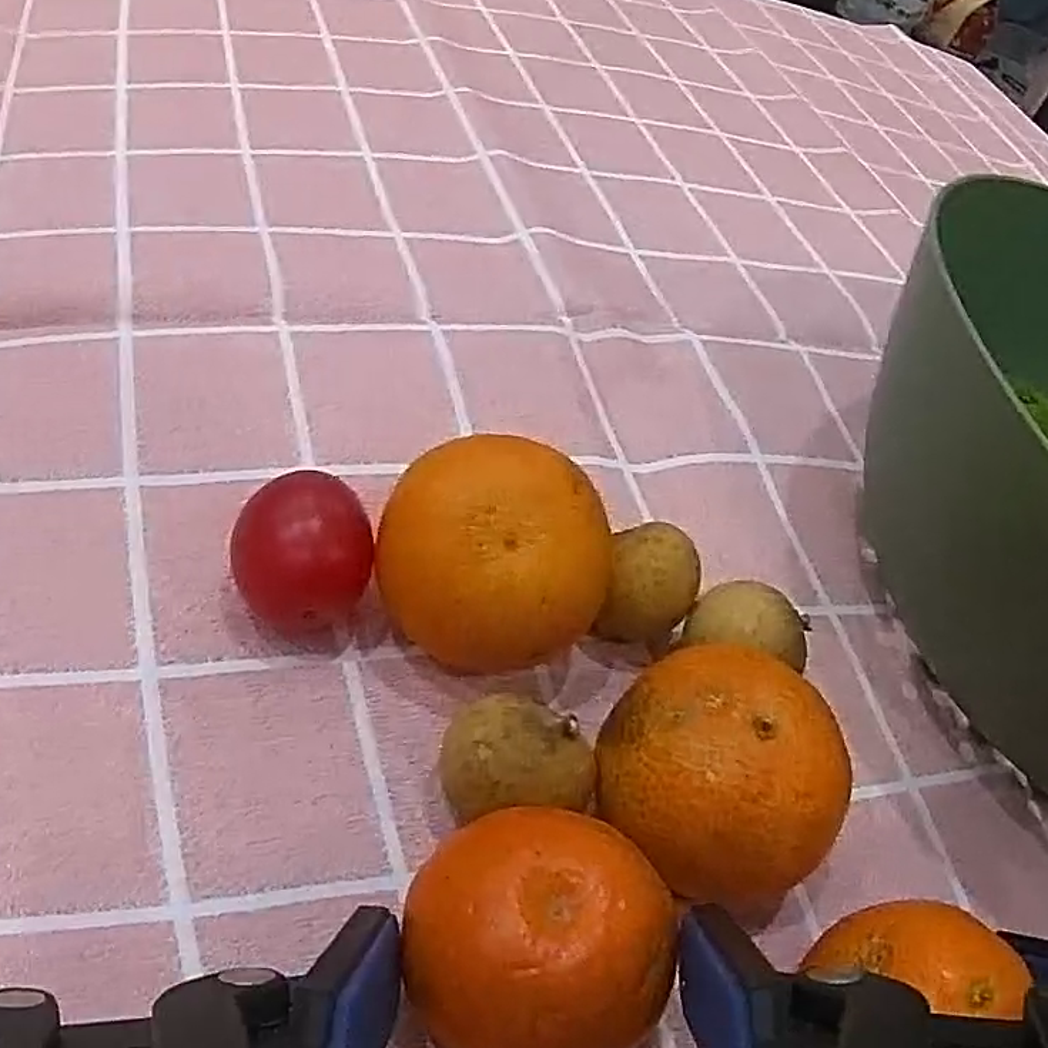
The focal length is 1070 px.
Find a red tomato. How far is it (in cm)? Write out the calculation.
Pixel: (301, 552)
Opposite edges: (277, 477), (329, 633)
Apparent size = √((329 - 277)² + (633 - 477)²) = 164 px
Actual size ≈ 3.0 cm
Distance from the camera = focal length × actual size / apparent size = 1070 × 3.0 / 164 = 19.6 cm
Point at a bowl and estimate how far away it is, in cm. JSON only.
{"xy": [975, 471], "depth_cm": 19.6}
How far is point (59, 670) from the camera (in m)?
0.18
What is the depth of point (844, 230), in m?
0.36
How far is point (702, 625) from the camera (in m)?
0.21
